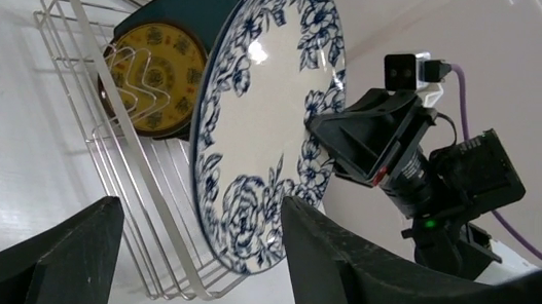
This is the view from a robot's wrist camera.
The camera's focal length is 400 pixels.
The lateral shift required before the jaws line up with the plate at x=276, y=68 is 2.0 in to the right.
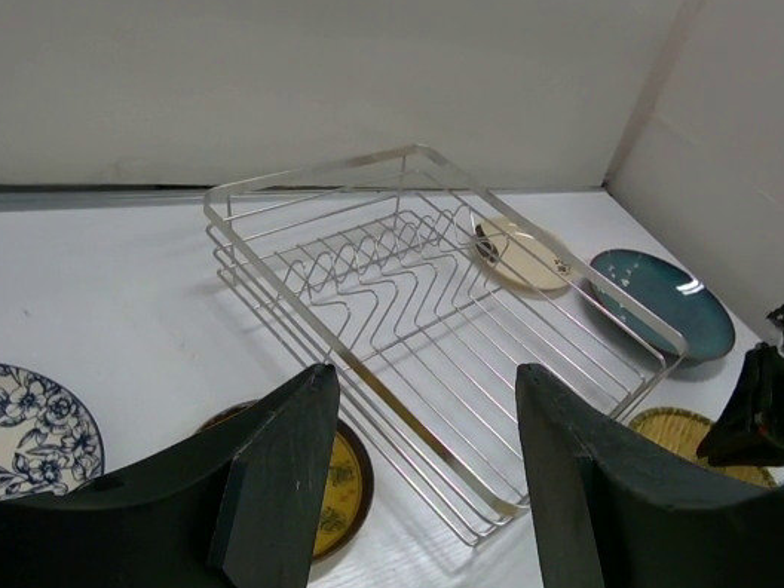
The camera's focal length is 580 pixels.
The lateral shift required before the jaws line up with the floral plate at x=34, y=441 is 11.5 in to the left.
